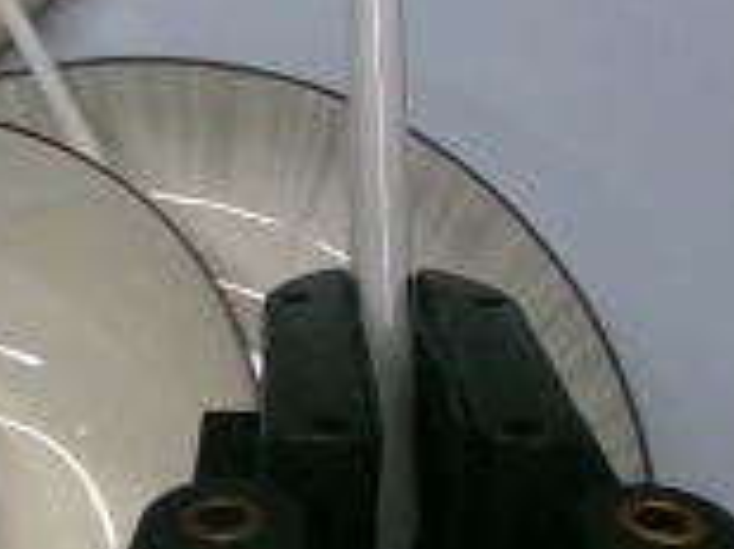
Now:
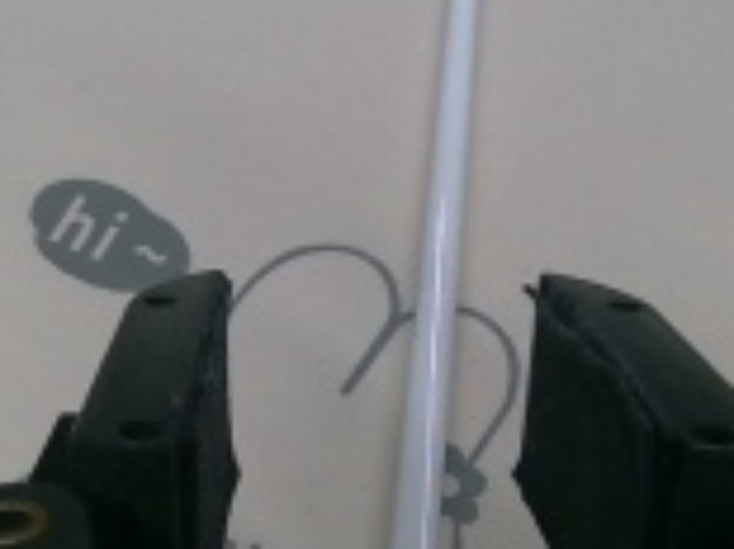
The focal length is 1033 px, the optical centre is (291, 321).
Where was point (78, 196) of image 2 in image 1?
out of view
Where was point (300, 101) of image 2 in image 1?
out of view
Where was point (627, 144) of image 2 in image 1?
out of view
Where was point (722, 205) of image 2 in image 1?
out of view
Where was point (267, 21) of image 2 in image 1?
out of view
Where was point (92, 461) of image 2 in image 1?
on the gripper
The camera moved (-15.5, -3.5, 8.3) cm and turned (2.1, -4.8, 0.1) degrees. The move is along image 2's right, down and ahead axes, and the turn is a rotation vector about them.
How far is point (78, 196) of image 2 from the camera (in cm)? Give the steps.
Match in image 1: out of view, so can't triangulate
Estimated depth ~ 18.5 cm
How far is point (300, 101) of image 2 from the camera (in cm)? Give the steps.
Match in image 1: out of view, so can't triangulate
Estimated depth ~ 19.0 cm
